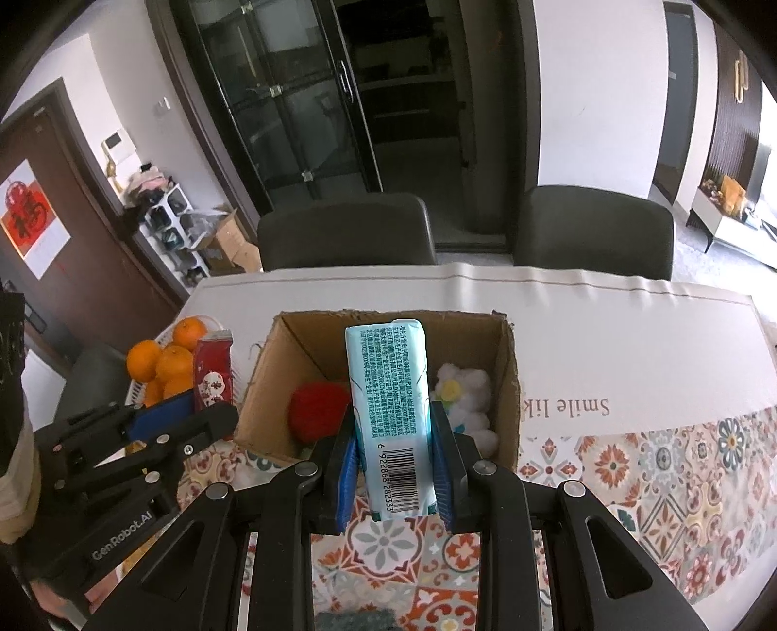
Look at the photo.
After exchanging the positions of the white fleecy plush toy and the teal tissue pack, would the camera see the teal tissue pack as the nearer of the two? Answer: No.
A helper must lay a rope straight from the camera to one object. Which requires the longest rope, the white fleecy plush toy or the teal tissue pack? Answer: The white fleecy plush toy.
